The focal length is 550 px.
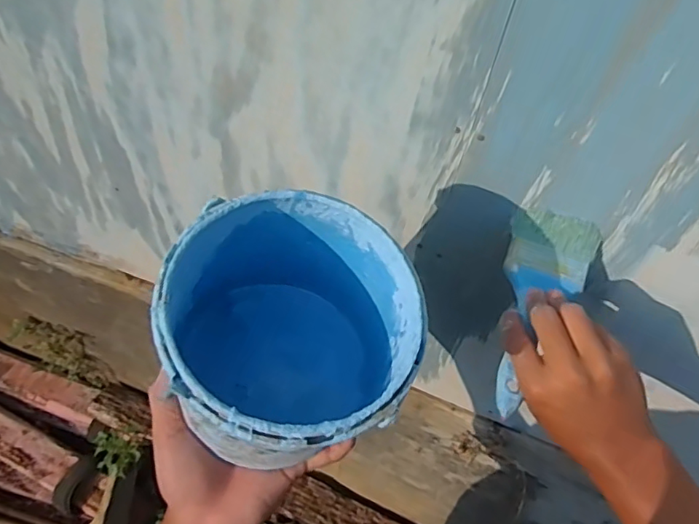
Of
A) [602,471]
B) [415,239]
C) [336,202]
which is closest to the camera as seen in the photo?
[336,202]

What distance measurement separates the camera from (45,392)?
4.670 feet

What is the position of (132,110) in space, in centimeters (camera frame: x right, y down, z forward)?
(-24.1, -16.8, 60.8)

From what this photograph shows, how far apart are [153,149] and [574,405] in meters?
0.522

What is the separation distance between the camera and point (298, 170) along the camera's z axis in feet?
1.901

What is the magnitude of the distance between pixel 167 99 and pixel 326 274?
0.901ft

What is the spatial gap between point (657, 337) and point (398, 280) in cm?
34.7

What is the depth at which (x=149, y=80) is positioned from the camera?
22.12 inches

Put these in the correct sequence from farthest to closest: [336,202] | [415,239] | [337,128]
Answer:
[415,239] → [337,128] → [336,202]

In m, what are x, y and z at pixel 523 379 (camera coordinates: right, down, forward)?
(0.131, 0.089, 0.413)

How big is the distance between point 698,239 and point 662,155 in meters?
0.090

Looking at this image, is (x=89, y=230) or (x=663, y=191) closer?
(x=663, y=191)

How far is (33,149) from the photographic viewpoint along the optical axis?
2.473 ft

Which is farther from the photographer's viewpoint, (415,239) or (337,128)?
(415,239)

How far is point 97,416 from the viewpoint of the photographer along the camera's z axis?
1.323 meters

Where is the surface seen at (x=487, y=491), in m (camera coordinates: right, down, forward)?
(0.246, 0.409, 0.977)

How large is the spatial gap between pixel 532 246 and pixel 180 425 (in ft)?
1.097

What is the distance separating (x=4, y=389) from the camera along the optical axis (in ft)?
4.621

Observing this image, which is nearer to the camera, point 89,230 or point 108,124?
point 108,124

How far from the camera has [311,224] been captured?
1.232 ft

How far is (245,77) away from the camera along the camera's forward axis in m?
0.510

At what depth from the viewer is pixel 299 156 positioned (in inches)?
22.17

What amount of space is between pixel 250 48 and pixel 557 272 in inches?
13.17
